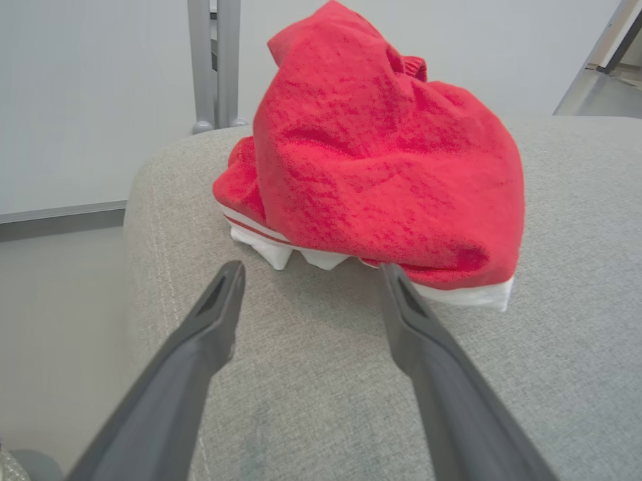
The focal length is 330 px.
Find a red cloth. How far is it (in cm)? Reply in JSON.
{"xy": [375, 171], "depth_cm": 15.1}
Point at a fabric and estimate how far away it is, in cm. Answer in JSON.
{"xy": [602, 358], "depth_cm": 19.6}
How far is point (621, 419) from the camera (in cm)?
17.2
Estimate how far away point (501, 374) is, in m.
0.180
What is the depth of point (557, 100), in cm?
92.9
